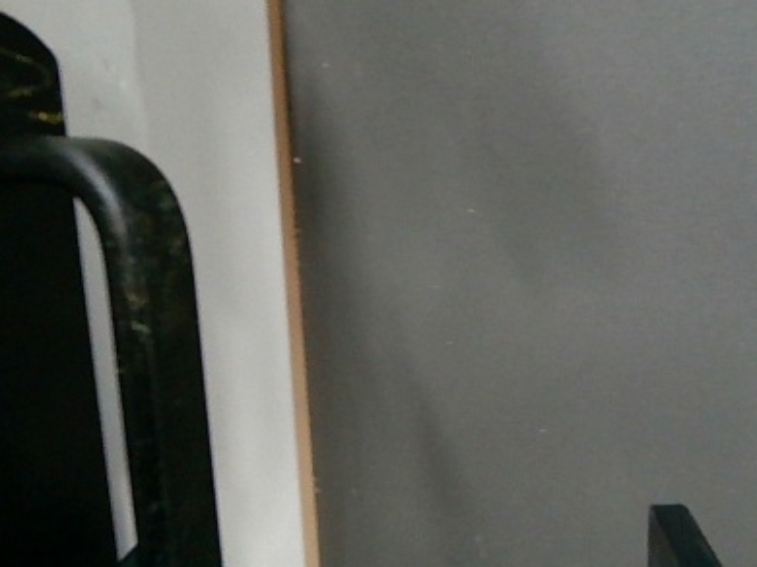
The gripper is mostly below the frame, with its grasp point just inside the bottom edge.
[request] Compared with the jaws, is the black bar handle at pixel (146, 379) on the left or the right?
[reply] left
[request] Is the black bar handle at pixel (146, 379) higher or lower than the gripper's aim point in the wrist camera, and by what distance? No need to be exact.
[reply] up by 0.05 metres
